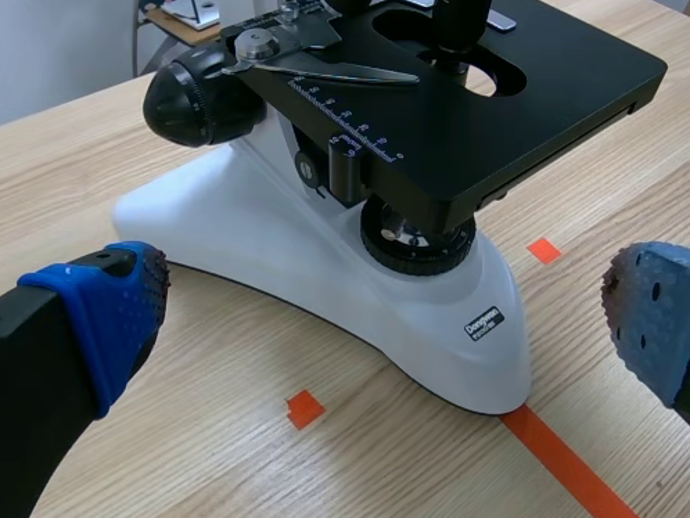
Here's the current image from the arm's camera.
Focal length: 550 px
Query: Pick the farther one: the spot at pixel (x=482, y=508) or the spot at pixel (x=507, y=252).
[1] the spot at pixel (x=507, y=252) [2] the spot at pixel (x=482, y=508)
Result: [1]
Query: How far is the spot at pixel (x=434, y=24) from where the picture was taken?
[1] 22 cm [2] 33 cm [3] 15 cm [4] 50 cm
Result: [1]
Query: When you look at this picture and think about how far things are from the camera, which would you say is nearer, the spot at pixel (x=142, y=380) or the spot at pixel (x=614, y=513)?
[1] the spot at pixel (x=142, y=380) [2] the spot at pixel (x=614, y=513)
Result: [2]
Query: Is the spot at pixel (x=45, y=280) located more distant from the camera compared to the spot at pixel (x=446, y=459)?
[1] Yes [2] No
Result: [2]
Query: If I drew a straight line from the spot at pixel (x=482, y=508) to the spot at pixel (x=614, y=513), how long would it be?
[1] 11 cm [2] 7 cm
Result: [2]
